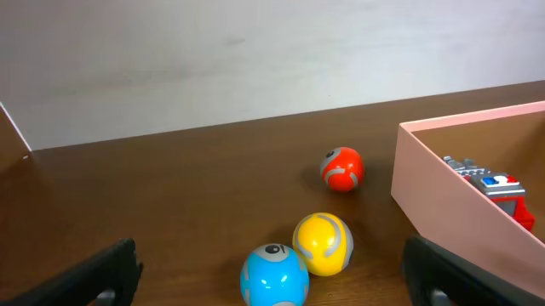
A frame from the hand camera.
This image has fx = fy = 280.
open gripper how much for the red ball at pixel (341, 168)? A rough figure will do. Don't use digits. Five centimetres.
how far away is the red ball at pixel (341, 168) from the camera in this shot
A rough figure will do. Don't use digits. Thirty-five centimetres.
